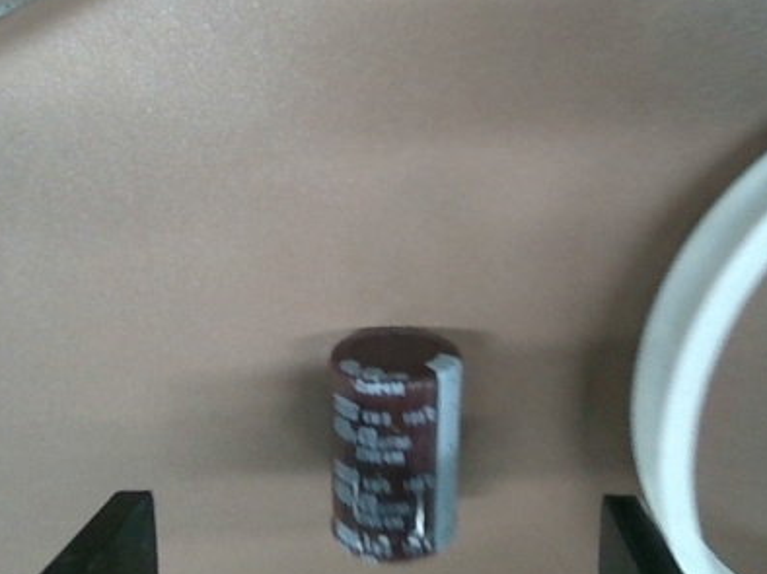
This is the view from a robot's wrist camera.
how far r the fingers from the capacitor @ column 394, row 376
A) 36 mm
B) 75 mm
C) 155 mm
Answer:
A
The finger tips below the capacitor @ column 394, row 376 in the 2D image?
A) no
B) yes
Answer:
B
